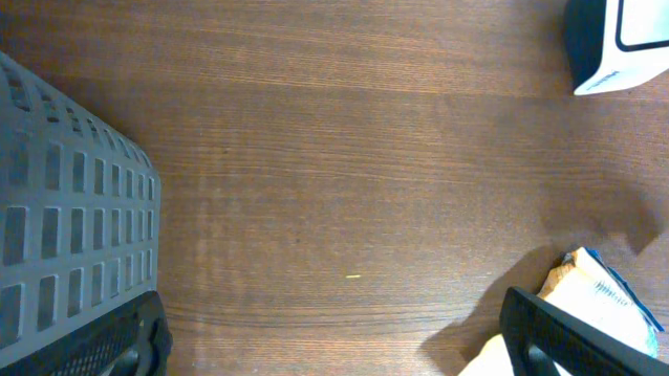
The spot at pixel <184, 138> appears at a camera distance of 37.9 cm.
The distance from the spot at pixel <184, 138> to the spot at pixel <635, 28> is 48.6 cm.
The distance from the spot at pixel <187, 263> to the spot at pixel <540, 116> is 44.0 cm.
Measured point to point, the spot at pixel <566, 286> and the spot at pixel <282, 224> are 31.7 cm apart.
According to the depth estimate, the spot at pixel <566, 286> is 36.6 cm from the camera.
